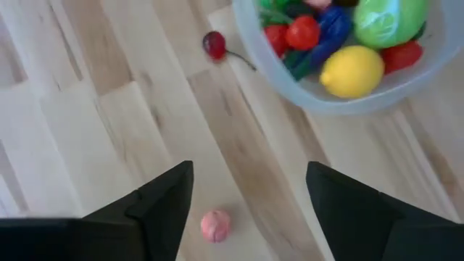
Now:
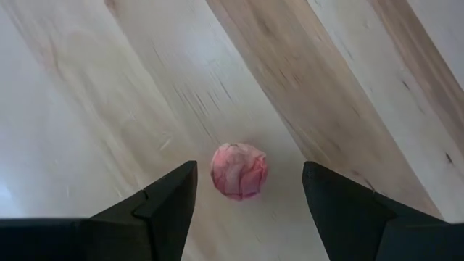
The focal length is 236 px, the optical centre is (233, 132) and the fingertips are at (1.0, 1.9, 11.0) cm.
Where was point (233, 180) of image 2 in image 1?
[211, 233]
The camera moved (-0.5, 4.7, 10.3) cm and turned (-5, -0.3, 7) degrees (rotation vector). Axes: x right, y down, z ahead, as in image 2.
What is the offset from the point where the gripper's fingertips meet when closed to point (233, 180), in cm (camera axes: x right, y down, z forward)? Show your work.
Match in image 1: (211, 233)
Lens distortion: small
Without the rotation = (211, 233) rotated by (5, 0.3, -7) degrees = (224, 211)
Shift in y = 211 - 180 = 31 px
Pixels from centre = 211 - 132 = 79 px
Depth = (focal length * move down - pixels from centre * move ahead) / shift = (236 * 4.7 - 79 * 10.3) / 31 = (1109.2 - 813.7) / 31 = 295.5 / 31 = 9.5 cm
Right of the camera = (x - centre x) * depth / focal length = (233 - 233) * 9.5 / 236 = 0.0 cm
Down from the camera = (y - centre y) * depth / focal length = (180 - 132) * 9.5 / 236 = 1.9 cm
Offset = (right, down, depth) - fingertips = (0.0, 1.9, 9.5) - (1.0, 1.9, 11.0) = (-1.0, 0.0, -1.5) cm
Is that point where the fingertips would close? yes
